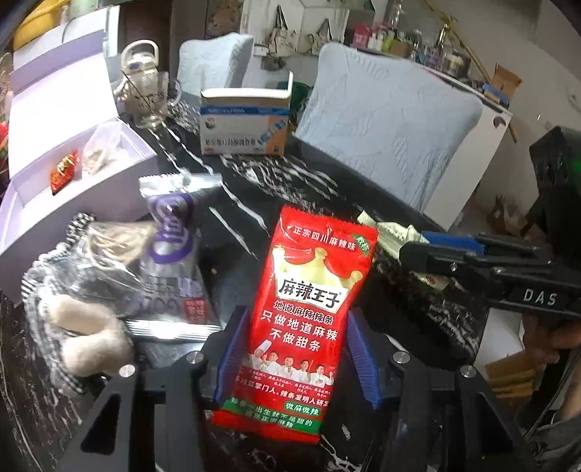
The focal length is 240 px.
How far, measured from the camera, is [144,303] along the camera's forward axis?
124 millimetres

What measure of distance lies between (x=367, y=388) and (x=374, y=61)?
68.9 cm

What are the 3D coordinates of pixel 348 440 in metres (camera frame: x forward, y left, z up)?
(0.100, -0.035, -0.123)

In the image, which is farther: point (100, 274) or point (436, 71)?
point (436, 71)

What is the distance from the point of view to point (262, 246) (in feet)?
0.661

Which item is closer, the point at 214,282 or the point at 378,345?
the point at 378,345

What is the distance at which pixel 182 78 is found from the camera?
0.678 metres

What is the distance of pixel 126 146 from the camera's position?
0.278 meters

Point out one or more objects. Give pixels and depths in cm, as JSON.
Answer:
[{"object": "red printed snack packet", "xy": [312, 317], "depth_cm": 11.3}]

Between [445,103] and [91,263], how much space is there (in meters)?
0.636

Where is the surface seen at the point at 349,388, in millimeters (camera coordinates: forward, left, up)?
(125, -38, -97)

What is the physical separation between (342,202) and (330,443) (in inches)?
9.16

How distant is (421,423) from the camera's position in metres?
0.041

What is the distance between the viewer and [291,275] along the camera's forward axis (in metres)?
0.122

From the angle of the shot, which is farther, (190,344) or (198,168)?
(198,168)

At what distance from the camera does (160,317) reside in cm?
13.1

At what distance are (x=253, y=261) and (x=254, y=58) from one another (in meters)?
2.120

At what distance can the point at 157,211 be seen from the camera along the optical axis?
141mm
